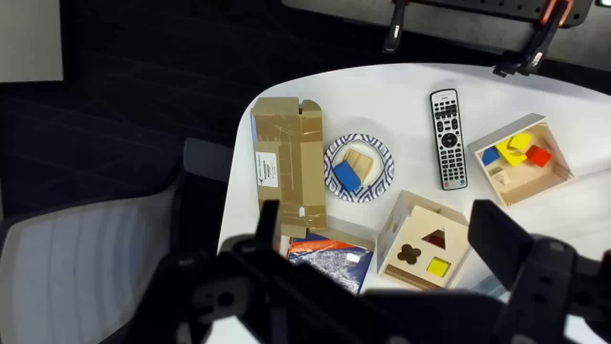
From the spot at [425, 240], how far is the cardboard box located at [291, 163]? 11.8 inches or so.
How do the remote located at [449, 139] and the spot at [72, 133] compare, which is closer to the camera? The remote located at [449, 139] is closer to the camera.
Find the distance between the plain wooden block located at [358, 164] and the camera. I'd say 29.7 inches.
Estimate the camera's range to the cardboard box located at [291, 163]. The camera is 28.3 inches from the cardboard box located at [291, 163].
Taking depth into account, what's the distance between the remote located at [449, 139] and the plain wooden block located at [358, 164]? About 7.4 inches, straight-line.
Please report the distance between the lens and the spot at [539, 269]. The depth is 3.9 inches.
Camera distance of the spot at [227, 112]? The spot at [227, 112] sits about 64.7 inches away.
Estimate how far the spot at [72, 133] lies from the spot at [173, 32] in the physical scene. About 31.4 inches, straight-line.
